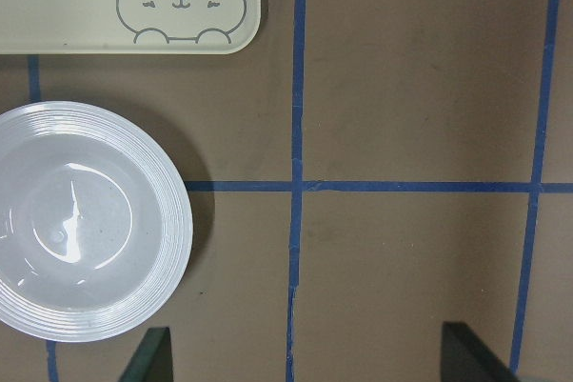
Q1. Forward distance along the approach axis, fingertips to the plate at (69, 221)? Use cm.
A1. About 26.1 cm.

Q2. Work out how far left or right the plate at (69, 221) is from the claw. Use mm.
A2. 205 mm to the left.

